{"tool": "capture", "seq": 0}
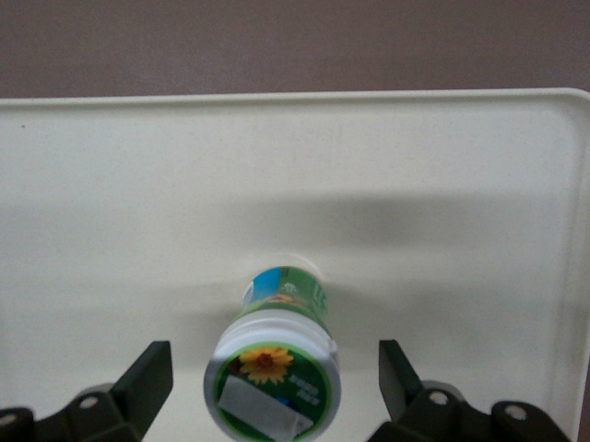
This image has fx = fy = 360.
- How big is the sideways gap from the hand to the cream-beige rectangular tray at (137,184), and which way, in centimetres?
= left 9
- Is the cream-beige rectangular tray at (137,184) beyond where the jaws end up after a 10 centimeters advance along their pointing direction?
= No
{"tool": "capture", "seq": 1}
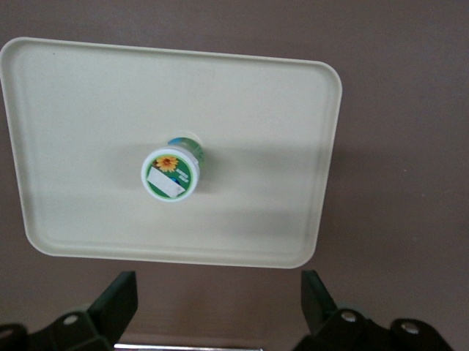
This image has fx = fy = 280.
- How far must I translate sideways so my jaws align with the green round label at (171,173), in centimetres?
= left 5
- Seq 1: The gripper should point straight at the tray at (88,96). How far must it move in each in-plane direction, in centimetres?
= left 17 / up 12
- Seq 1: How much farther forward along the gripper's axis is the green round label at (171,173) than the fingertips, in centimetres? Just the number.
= 12
